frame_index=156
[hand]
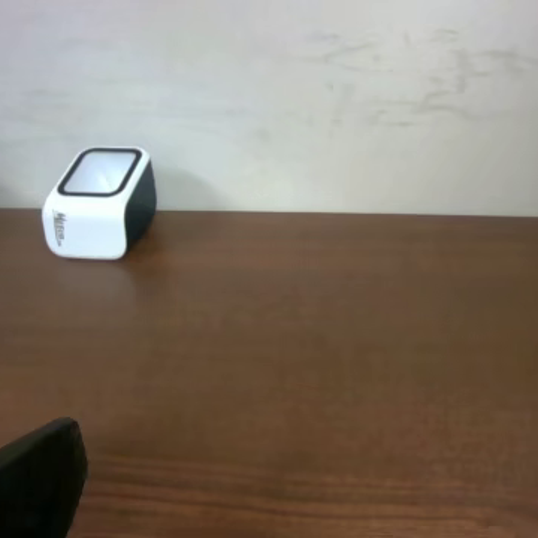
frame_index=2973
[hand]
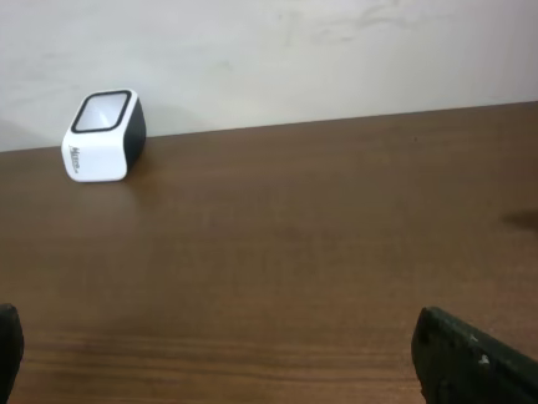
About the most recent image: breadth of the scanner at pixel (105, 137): 0.12m
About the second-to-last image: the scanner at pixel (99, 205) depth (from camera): 0.49m
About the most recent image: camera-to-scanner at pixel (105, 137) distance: 0.52m
